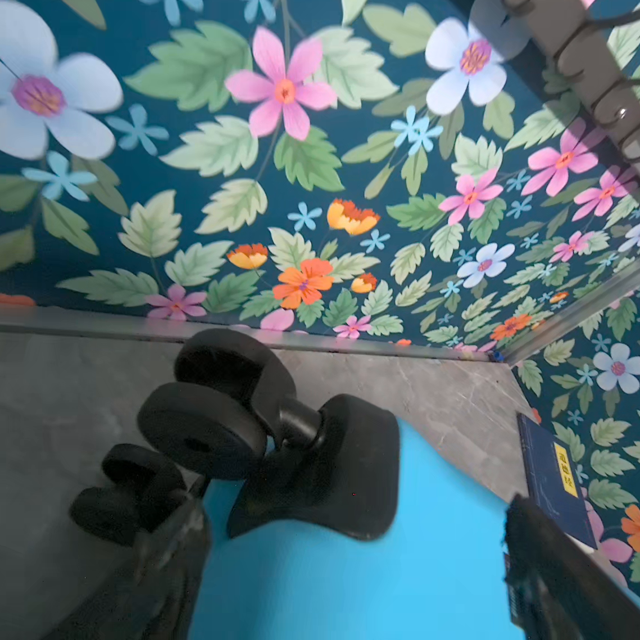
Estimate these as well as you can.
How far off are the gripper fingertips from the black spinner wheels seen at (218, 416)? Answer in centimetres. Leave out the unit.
8.6

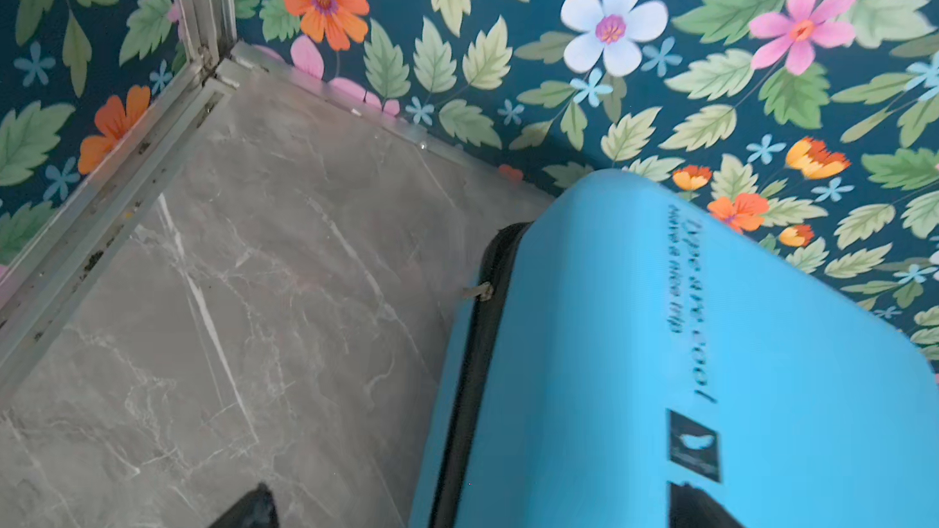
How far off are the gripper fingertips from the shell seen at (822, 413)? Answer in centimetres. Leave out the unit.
21.1

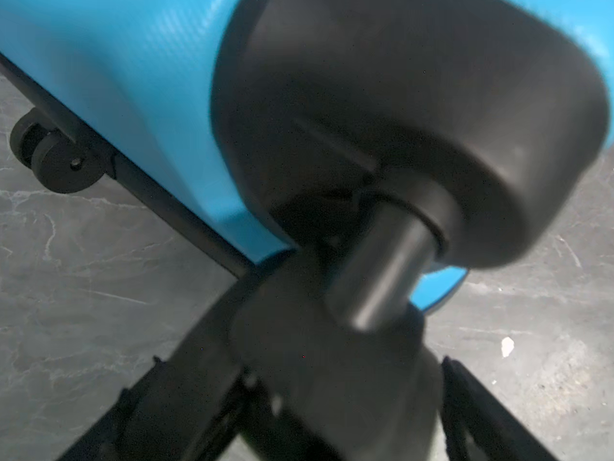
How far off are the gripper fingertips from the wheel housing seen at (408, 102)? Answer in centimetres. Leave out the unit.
7.8

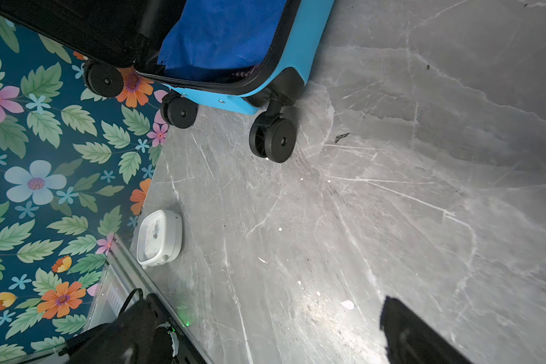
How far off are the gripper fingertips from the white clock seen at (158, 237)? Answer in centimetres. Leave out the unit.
38.7

